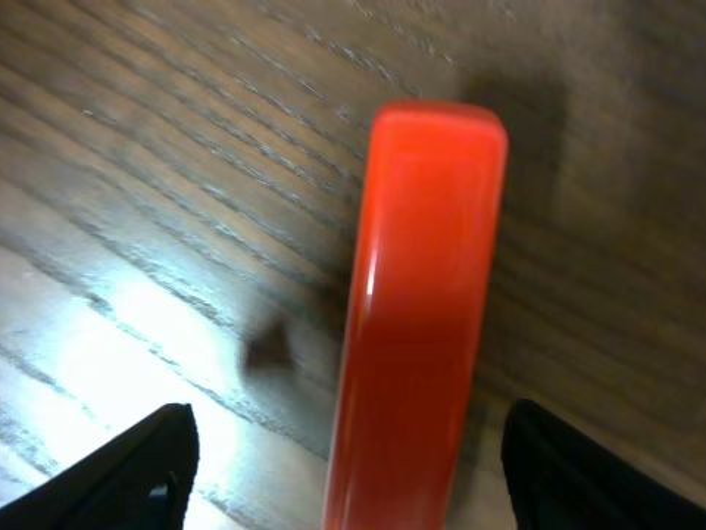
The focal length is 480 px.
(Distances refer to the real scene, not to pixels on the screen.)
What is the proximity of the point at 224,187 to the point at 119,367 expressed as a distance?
0.168 ft

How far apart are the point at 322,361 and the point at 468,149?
6.4 centimetres

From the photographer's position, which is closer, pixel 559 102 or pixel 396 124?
pixel 396 124

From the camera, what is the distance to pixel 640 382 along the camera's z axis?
4.38 inches

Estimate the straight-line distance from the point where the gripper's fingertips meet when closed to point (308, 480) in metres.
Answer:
0.032

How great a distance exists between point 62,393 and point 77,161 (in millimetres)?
57

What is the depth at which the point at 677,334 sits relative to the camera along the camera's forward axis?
4.30 inches

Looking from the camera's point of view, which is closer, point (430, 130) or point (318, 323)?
point (430, 130)

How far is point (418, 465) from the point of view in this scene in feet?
0.257

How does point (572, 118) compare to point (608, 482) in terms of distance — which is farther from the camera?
point (572, 118)

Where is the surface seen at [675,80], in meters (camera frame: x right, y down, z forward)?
(0.068, -0.039, 0.101)

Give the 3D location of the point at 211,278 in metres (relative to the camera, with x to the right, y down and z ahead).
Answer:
(-0.033, 0.003, 0.111)

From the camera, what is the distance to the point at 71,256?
0.111 m

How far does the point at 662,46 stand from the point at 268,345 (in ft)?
0.353

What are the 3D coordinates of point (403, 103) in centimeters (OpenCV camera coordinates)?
(0.7, -2.4, 7.0)

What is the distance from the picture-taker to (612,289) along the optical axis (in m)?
0.108

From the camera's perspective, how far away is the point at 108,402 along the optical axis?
11.7 cm

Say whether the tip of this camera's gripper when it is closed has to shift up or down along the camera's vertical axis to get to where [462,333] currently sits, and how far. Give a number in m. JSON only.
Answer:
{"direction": "up", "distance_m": 0.024}

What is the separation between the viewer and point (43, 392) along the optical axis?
11.7 centimetres

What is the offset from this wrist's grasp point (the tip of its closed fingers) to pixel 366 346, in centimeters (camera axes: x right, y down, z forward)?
(0.4, -2.2, -2.1)

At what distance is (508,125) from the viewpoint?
10.3cm

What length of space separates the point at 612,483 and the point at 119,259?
4.15 inches

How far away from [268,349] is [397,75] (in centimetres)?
6.8

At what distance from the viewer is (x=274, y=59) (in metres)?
0.103

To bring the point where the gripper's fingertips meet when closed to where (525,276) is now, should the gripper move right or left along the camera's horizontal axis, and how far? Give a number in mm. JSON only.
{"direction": "right", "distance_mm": 40}
